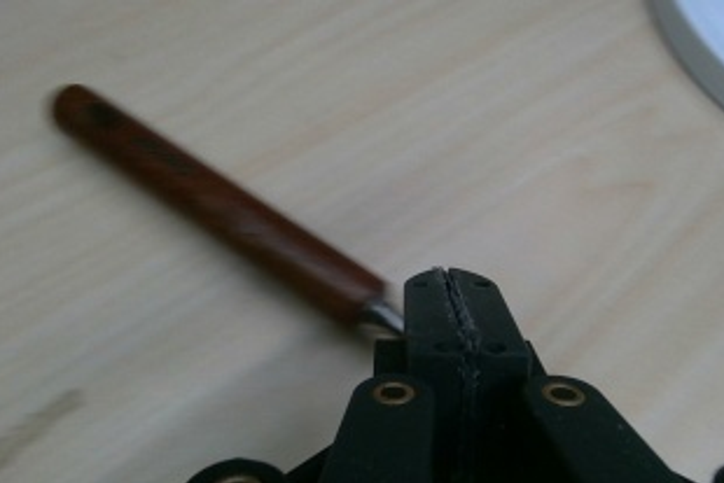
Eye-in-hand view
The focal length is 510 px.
Do you know how wide the brown wooden handle is, in inches? Leave out the unit.
Answer: 0.5
the depth at the brown wooden handle, in inches? Leave out the unit.
Answer: 5.6
